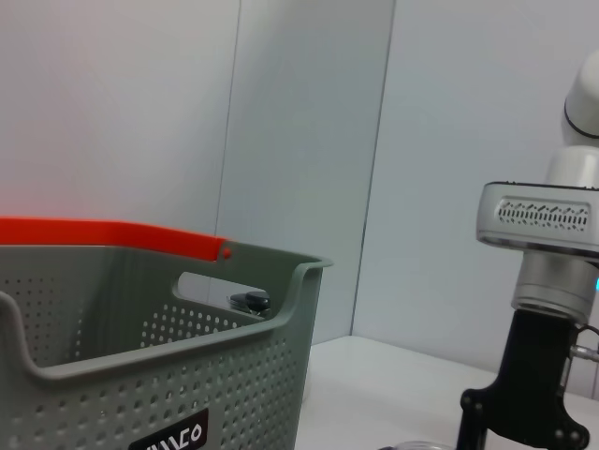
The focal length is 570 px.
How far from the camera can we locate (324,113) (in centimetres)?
86.1

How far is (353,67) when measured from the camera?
0.913 m

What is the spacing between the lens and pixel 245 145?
72.3cm

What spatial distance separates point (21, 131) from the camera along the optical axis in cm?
48.7

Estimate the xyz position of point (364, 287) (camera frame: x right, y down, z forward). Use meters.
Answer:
(0.126, 0.104, 1.012)

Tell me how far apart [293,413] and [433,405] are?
353mm

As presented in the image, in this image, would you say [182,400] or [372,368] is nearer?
[182,400]

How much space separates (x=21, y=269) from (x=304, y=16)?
1.676ft

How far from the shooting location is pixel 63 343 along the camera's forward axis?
51.8 centimetres

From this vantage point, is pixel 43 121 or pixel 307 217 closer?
pixel 43 121

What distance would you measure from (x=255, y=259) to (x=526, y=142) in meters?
0.576

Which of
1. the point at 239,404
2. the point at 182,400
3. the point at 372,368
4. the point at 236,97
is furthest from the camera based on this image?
the point at 372,368

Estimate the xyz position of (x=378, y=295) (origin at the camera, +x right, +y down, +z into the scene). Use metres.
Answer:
(0.149, 0.118, 0.999)

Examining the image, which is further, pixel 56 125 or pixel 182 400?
pixel 56 125

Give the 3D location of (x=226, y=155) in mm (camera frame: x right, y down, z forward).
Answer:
(-83, -90, 696)

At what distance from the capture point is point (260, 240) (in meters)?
0.773

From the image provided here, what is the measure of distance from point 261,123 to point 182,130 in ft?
0.462

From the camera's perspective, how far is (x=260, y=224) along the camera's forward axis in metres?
0.768

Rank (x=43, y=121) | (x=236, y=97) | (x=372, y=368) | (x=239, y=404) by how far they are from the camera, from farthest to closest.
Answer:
(x=372, y=368) → (x=236, y=97) → (x=43, y=121) → (x=239, y=404)

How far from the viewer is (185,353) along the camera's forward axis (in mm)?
299

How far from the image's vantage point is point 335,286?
954mm

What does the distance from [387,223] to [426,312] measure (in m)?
0.165

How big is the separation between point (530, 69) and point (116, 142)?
2.115ft
